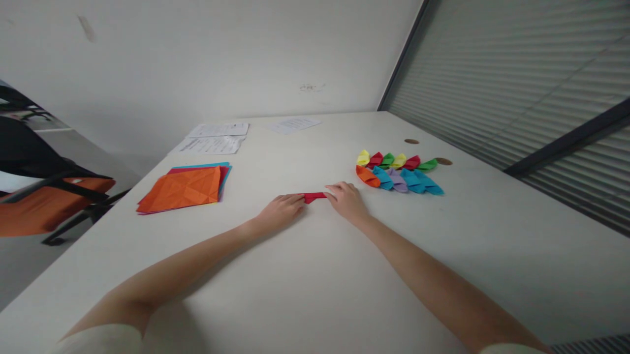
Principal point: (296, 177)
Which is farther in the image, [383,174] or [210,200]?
[383,174]

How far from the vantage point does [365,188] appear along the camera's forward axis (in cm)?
45.0

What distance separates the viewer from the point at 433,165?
0.510m

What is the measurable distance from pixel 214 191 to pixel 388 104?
1.203m

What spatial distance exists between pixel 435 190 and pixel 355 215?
0.272m

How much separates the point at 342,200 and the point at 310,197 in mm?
93

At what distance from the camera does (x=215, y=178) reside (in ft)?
1.621

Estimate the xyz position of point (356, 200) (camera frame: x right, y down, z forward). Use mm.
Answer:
(136, 69, 355)

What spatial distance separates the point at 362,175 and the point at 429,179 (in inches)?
7.27

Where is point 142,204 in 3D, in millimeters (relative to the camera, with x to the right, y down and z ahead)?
(-418, 99, 421)

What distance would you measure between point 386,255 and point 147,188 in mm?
664

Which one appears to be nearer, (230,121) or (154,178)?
(154,178)

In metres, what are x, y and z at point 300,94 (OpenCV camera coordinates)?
(0.023, -0.654, 0.932)

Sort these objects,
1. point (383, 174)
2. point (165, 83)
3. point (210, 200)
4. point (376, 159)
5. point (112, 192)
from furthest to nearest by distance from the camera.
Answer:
point (112, 192) > point (165, 83) > point (376, 159) > point (383, 174) > point (210, 200)

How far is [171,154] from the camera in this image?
2.098 feet

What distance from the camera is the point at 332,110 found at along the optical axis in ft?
3.262

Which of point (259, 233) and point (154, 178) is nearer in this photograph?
point (259, 233)

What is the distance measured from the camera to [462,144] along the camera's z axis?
2.142 ft

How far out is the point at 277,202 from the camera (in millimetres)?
368

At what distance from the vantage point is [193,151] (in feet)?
2.121

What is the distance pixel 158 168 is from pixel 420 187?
2.804 feet

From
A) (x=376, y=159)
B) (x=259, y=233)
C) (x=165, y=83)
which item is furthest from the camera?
(x=165, y=83)

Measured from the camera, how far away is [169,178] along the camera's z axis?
19.93 inches
